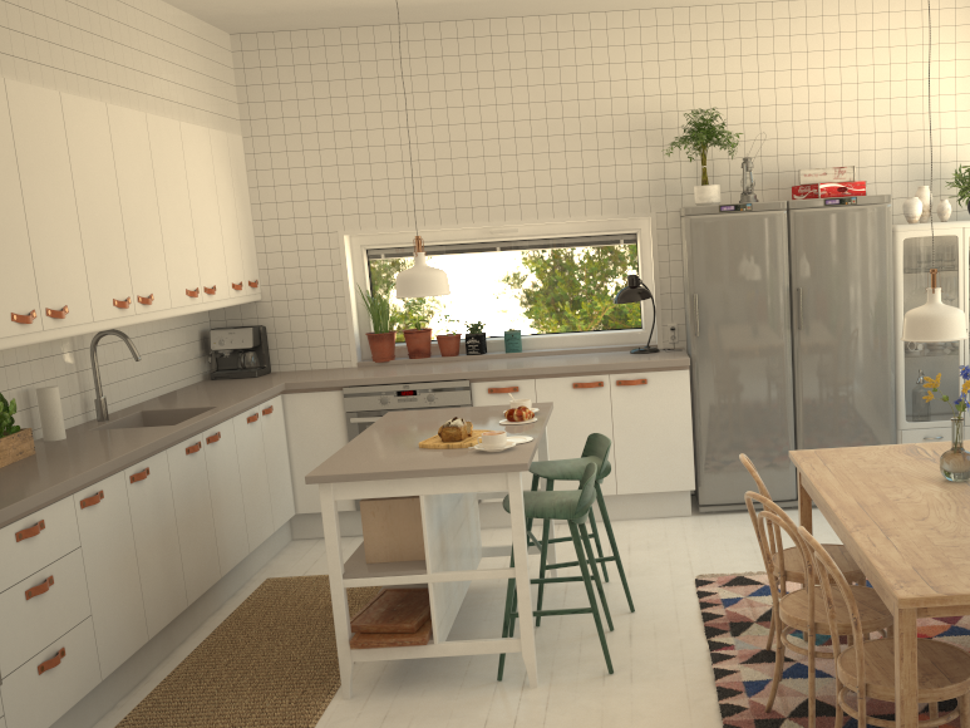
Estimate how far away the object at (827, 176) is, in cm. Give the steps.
Edge pixels: (799, 176), (854, 173)
Real size ≈ 31.3 cm
Apparent size = √((854 − 799)² + (176 − 173)²) = 55 px
Focal length ≈ 1110 px
Distance = focal length × real size / apparent size = 1110 × 31.3 / 55 = 631.7 cm
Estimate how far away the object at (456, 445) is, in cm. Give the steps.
Edge pixels: (418, 446), (502, 434)
Real size ≈ 33.7 cm
Apparent size = √((502 − 418)² + (446 − 434)²) = 85 px
Distance = focal length × real size / apparent size = 1110 × 33.7 / 85 = 440.1 cm
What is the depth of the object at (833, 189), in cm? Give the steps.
Edge pixels: (791, 192), (865, 188)
Real size ≈ 42.2 cm
Apparent size = √((865 − 791)² + (192 − 188)²) = 74 px
Distance = focal length × real size / apparent size = 1110 × 42.2 / 74 = 633.0 cm
